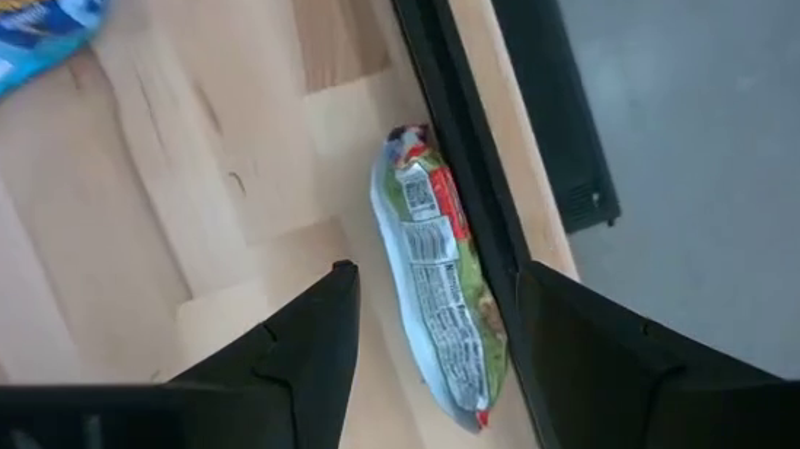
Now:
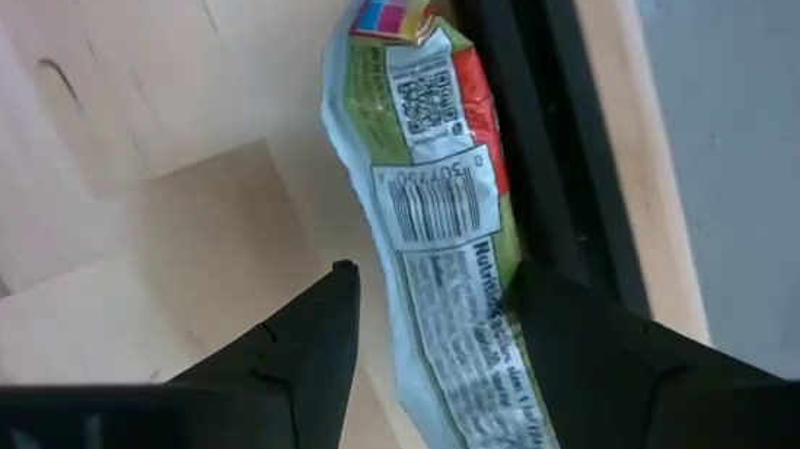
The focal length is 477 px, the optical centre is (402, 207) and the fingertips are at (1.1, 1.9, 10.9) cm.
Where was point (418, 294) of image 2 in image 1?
[420, 286]
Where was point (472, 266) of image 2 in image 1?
[444, 275]
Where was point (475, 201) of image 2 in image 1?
[443, 242]
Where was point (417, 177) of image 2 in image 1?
[416, 227]
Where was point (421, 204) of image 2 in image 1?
[419, 241]
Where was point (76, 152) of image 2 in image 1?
[241, 221]
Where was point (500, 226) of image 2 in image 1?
[459, 257]
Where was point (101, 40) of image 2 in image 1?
[261, 163]
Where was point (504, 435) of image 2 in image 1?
[468, 379]
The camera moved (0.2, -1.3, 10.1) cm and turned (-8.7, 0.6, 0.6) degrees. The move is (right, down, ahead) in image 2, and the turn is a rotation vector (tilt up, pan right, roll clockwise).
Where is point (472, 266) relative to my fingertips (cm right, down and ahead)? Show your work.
Same point in image 1: (444, 275)
Lens distortion: small
Corrected for the turn = (444, 275) rotated by (8.7, -0.6, -0.6) degrees = (439, 202)
Disparity in y = 202 - 266 = -64 px
Pixels from centre = 202 - 207 = -5 px
Depth = (focal length × move down - pixels from centre × move ahead) / disparity = (477 × (-1.3) - (-5) × 10.1) / (-64) = (-620.1 - (-50.5)) / (-64) = -569.6 / (-64) = 8.9 cm
Right of the camera = (x - centre x) × depth / focal length = (472 - 402) × 8.9 / 477 = 1.3 cm
Down from the camera = (y - centre y) × depth / focal length = (266 - 207) × 8.9 / 477 = 1.1 cm
From the fingertips = (right, down, depth) - fingertips = (1.3, 1.1, 8.9) - (1.1, 1.9, 10.9) = (0.2, -0.8, -2.0) cm
Would closing now pinch that exact spot? maybe
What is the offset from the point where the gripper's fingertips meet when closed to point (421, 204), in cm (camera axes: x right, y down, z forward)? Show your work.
Same point in image 1: (419, 241)
Lens distortion: small, but the shift is too small to rely on once the turn is undone
Depth ≈ 9.4 cm
Right of the camera = (x - centre x) × depth / focal length = (421 - 402) × 9.4 / 477 = 0.4 cm
Down from the camera = (y - centre y) × depth / focal length = (204 - 207) × 9.4 / 477 = -0.1 cm
From the fingertips = (right, down, depth) - fingertips = (0.4, -0.1, 9.4) - (1.1, 1.9, 10.9) = (-0.7, -2.0, -1.5) cm
Would closing now pinch that exact spot? no
